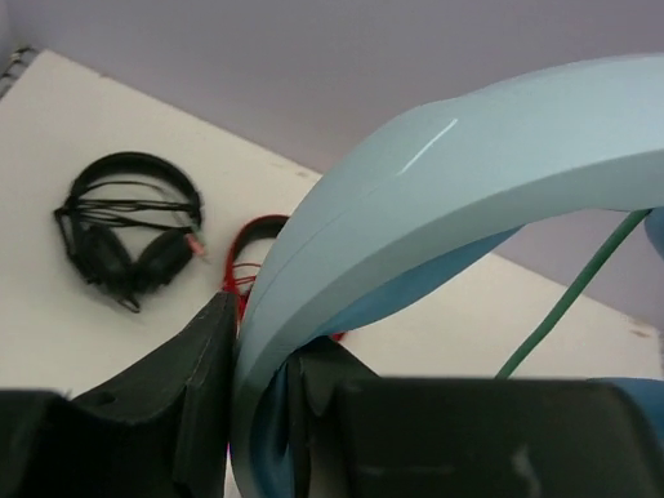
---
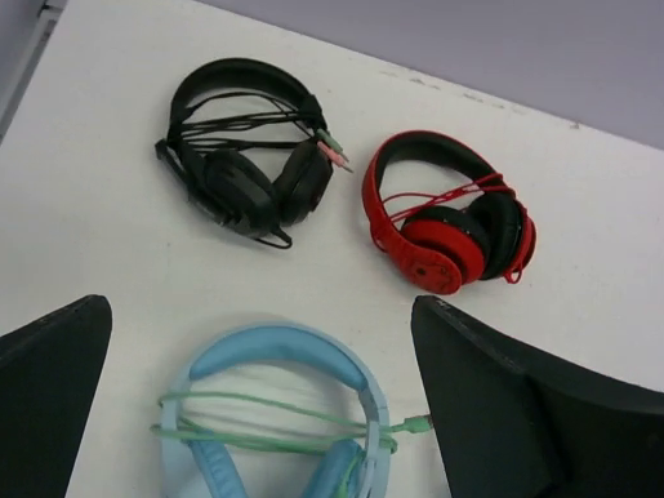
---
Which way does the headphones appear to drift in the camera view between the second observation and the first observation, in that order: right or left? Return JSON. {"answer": "left"}
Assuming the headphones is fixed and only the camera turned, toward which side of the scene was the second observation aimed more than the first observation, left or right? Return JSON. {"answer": "left"}
